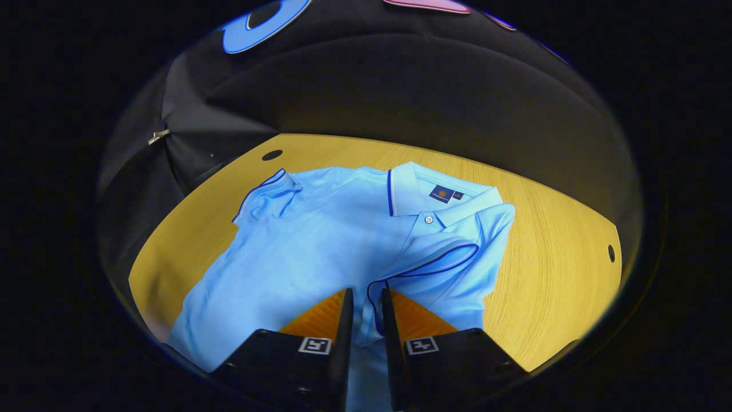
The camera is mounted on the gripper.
In this picture, how far from the camera is pixel (493, 208) (meters)? 0.193 meters.
In this picture, how far from the camera is pixel (486, 91) (meters)? 0.159 meters.
In this picture, how far from the camera is the shirt at pixel (321, 252) (meters)? 0.185 meters.
In this picture, how far from the camera is pixel (457, 139) (meters)? 0.272 meters.
In this picture, how far from the camera is pixel (229, 195) (meters)? 0.270 meters.
In this picture, how far from the camera is pixel (254, 286) (meters)? 0.150 meters.
